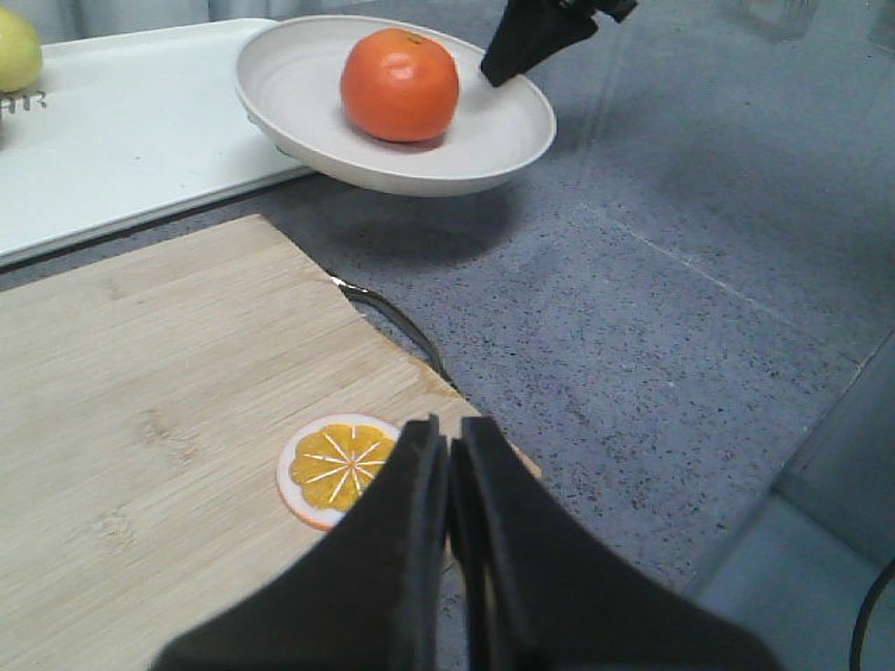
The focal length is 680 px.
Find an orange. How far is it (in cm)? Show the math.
Pixel: (399, 84)
Opposite edges: (344, 67), (457, 105)
Apparent size = sqrt((457 - 344)^2 + (105 - 67)^2) = 119 px
Physical size ≈ 7.4 cm
Distance from the camera = focal length * physical size / apparent size = 680 * 7.4 / 119 = 42.3 cm
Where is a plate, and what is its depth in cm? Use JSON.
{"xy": [290, 66], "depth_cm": 46.0}
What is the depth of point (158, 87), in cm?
56.5
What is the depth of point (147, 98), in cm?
54.8
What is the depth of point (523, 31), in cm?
45.4
